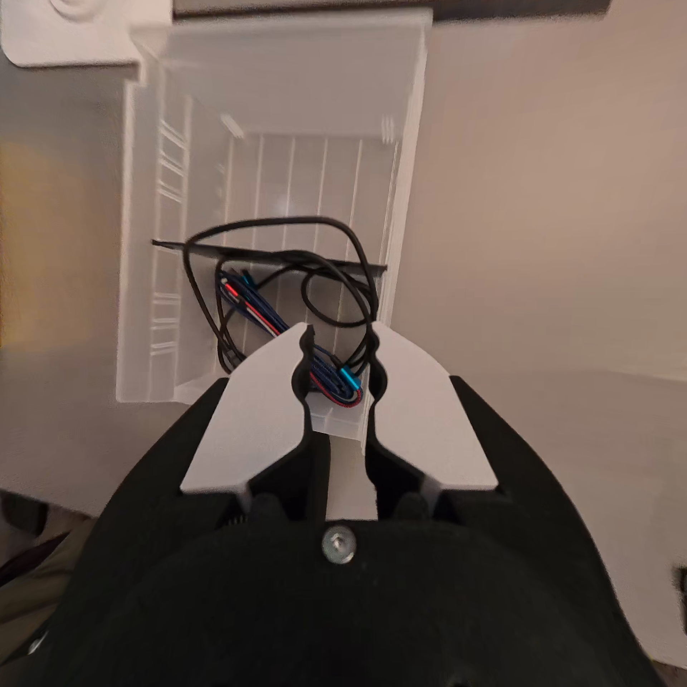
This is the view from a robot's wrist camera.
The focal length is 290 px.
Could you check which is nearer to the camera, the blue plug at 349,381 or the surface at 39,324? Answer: The blue plug at 349,381
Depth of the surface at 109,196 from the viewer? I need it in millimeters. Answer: 339 mm
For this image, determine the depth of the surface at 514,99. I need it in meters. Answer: 0.254 m
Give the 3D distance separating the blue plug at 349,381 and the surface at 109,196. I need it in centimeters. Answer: 35.6 cm
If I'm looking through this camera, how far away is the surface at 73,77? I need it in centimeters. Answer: 33.1 cm
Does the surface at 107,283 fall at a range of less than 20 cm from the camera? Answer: No
